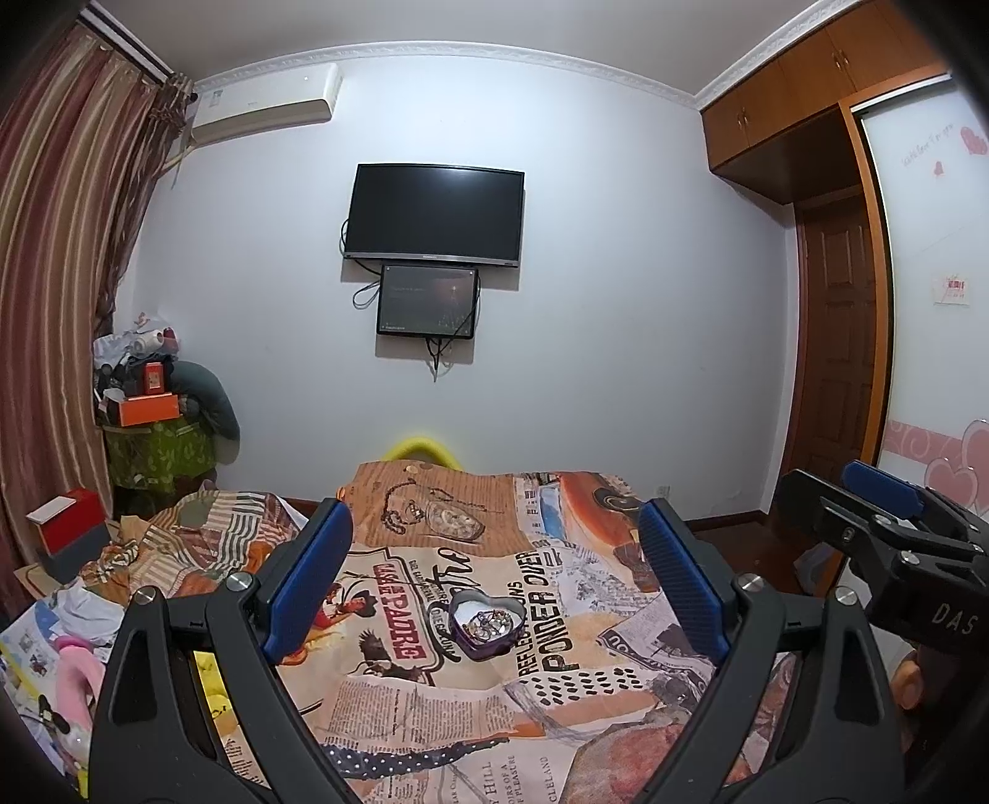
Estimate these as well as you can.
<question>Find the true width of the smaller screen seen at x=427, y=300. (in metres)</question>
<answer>I'd put it at 0.408 m.</answer>
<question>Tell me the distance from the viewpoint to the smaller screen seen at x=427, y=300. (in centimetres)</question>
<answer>Around 148.4 cm.</answer>
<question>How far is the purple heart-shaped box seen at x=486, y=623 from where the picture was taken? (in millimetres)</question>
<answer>435 mm.</answer>
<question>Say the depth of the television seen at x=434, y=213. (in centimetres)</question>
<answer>Looks like 143.7 cm.</answer>
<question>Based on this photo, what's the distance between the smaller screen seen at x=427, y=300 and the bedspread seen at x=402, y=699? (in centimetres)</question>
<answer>139.3 cm or so.</answer>
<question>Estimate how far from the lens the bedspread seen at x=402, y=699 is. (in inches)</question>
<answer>Roughly 11.8 in from the viewpoint.</answer>
